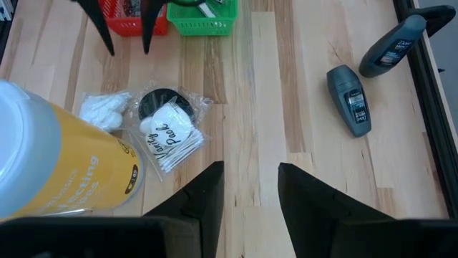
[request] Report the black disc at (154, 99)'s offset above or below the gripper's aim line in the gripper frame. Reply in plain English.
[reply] The TCP, moving up or down in gripper coordinates to center on the black disc at (154, 99), needs to go 1.3 inches down.
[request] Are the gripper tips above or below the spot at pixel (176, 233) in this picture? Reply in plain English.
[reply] In the picture, the gripper tips are above the spot at pixel (176, 233).
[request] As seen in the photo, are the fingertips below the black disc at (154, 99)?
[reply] Yes.
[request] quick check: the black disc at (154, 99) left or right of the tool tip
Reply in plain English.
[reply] In the photo, the black disc at (154, 99) is found to the left of the gripper.
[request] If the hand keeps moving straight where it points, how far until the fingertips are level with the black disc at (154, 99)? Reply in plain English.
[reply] Only counting the approach direction, the black disc at (154, 99) is forward of the fingertip plane by 11.0 inches.
